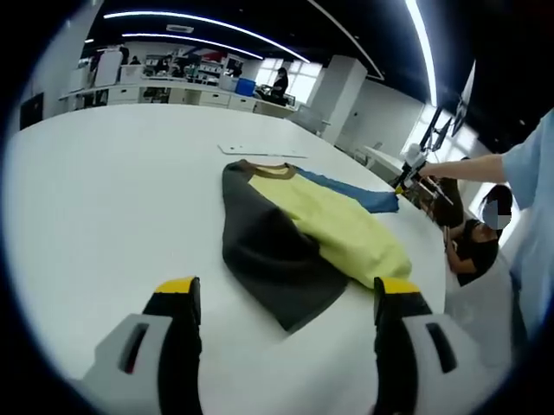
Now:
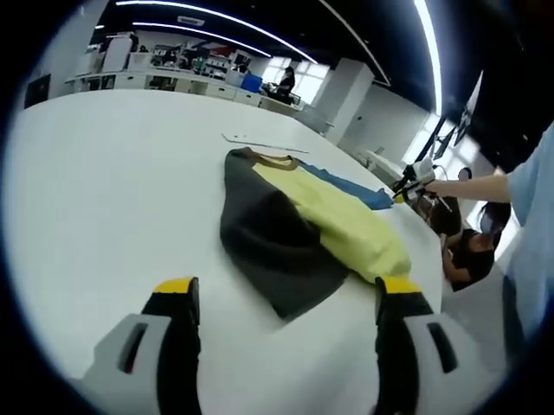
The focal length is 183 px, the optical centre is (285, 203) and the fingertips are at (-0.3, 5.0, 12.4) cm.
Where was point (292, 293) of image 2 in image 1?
[294, 306]
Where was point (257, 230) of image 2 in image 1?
[257, 248]
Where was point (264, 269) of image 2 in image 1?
[266, 285]
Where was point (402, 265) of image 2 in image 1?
[402, 269]
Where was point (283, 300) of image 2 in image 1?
[287, 313]
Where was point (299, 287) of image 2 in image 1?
[301, 299]
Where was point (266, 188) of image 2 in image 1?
[263, 205]
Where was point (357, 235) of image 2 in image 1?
[355, 244]
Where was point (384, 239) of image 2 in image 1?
[383, 244]
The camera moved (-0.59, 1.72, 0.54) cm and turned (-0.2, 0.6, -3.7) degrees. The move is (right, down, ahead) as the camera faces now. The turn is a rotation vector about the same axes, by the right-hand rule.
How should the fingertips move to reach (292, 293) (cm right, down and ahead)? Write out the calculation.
Same point in image 1: (294, 306)
Lens distortion: too large to triangulate
Depth by eye ≈ 15.1 cm
Right of the camera ≈ 0.6 cm
Down from the camera ≈ 8.1 cm
Offset = (right, down, depth) - fingertips = (0.6, 8.1, 15.1) - (-0.3, 5.0, 12.4) = (0.9, 3.1, 2.7) cm
If I closed now, would that point be between the fingertips? no
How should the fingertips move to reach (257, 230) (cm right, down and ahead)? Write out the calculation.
Same point in image 1: (257, 248)
Lens distortion: too large to triangulate
Depth by eye ≈ 17.6 cm
Right of the camera = (x - centre x) · depth / focal length = (257 - 285) · 17.6 / 183 = -2.7 cm
Down from the camera = (y - centre y) · depth / focal length = (230 - 203) · 17.6 / 183 = 2.6 cm
Offset = (right, down, depth) - fingertips = (-2.7, 2.6, 17.6) - (-0.3, 5.0, 12.4) = (-2.4, -2.4, 5.2) cm
If I closed now, would that point be between the fingertips? no
